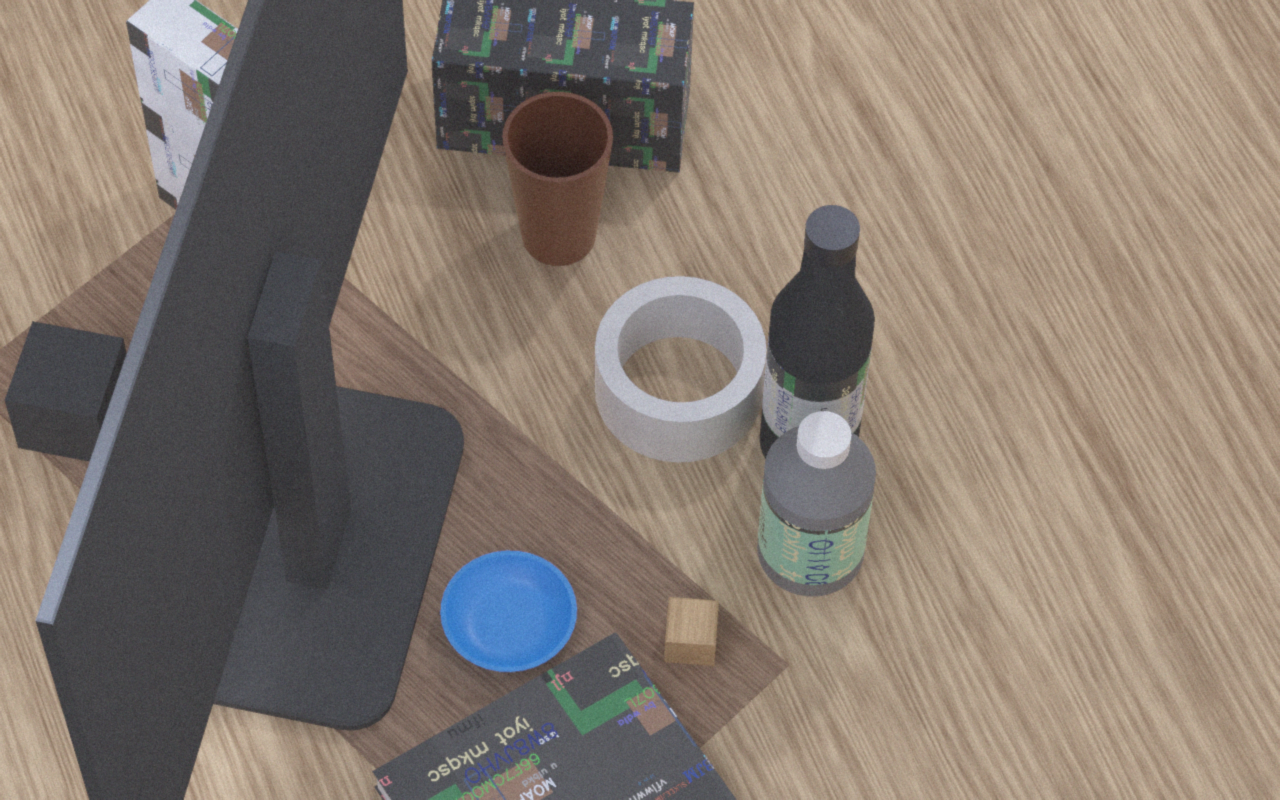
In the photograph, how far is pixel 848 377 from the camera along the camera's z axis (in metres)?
1.954

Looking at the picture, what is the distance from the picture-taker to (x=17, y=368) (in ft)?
6.617

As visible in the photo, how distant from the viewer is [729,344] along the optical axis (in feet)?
6.824

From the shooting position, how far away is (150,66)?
2013 millimetres

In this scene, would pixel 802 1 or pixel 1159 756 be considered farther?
pixel 802 1

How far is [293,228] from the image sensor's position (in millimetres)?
1837

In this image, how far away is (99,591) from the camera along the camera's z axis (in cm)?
156.2

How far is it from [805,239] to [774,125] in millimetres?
326

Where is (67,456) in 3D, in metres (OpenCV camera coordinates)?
(-0.345, 0.034, 2.050)

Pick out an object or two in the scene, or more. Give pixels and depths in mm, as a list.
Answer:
- cup (558, 173): 2122 mm

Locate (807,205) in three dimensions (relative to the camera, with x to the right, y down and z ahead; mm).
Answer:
(106, -123, 2154)

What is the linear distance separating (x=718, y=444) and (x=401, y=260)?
240 millimetres

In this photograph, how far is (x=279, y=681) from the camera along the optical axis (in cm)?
196.5

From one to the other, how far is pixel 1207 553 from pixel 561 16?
0.515 metres

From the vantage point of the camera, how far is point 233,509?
71.67 inches

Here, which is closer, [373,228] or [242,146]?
[242,146]

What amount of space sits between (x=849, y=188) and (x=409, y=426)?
329 millimetres

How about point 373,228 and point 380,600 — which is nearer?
point 380,600
